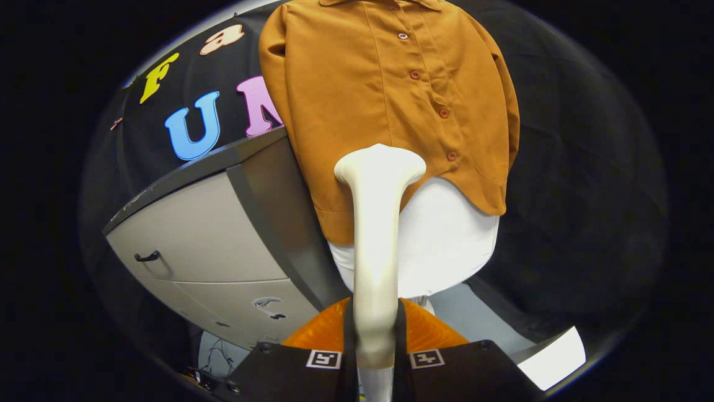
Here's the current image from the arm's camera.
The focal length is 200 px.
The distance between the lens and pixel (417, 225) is 0.34 m.
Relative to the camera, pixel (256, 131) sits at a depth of 0.73 m.
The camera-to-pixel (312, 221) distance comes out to 0.33 m.
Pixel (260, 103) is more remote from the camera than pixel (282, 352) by 0.62 m.
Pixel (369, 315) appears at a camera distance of 0.10 m.
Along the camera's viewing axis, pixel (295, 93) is 0.24 m out.
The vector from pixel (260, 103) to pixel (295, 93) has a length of 0.61 m.
